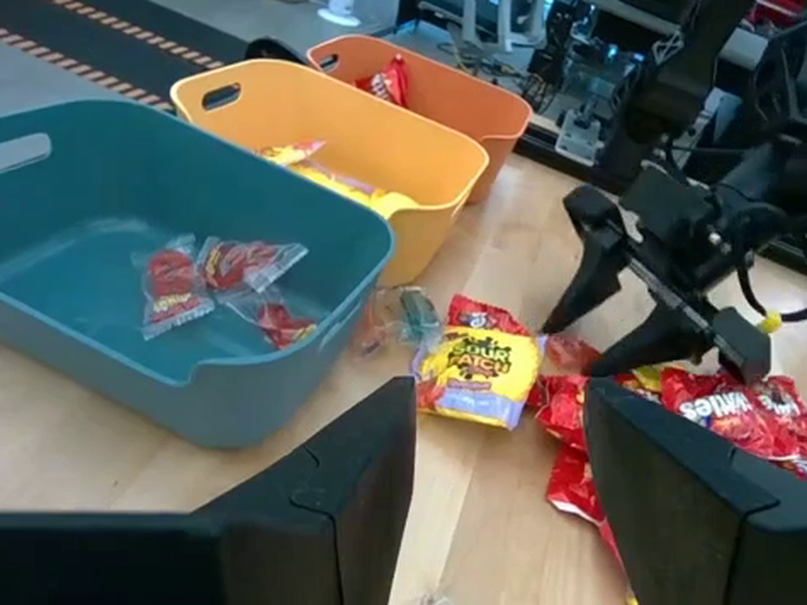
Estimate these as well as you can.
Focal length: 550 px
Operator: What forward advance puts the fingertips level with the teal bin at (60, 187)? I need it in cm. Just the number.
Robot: 22.1
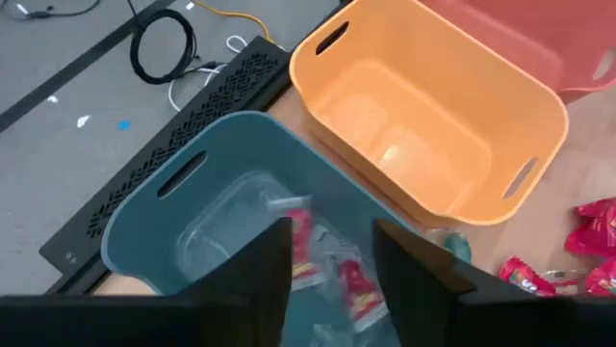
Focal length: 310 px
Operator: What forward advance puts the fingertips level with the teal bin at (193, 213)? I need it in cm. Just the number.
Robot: 14.0
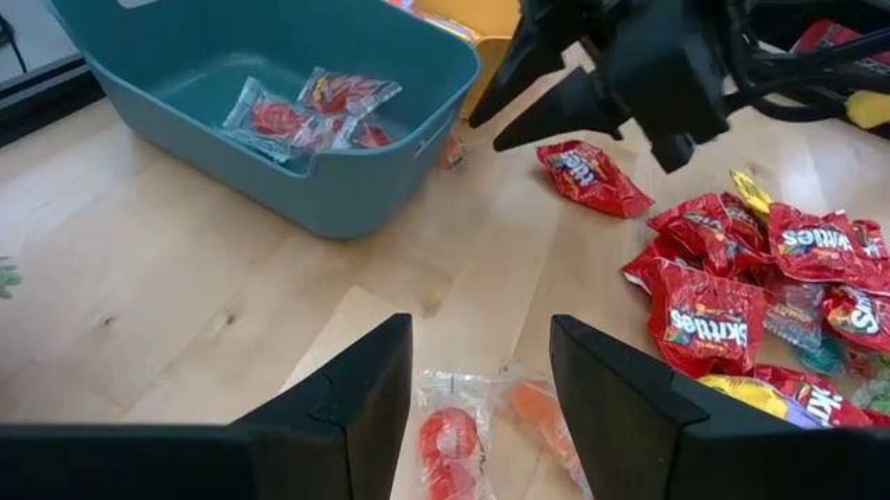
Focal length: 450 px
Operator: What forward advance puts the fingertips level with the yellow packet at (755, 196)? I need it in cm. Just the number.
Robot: 23.8
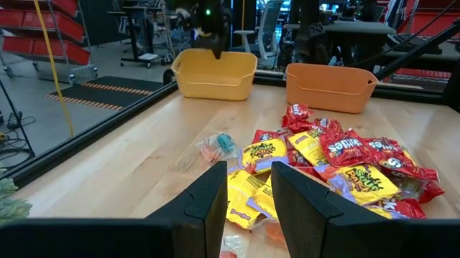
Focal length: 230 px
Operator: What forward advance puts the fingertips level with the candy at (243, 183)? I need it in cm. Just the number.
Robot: 16.1
